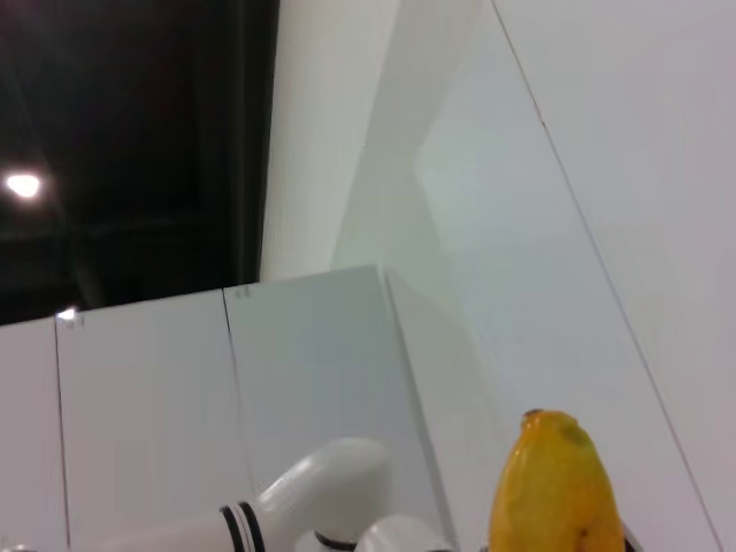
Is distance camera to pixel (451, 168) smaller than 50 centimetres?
no
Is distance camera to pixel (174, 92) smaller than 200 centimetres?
no
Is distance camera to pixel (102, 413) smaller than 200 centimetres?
yes
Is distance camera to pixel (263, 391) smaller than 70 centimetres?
no
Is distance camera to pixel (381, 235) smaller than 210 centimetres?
yes
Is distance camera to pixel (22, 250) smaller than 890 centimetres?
yes
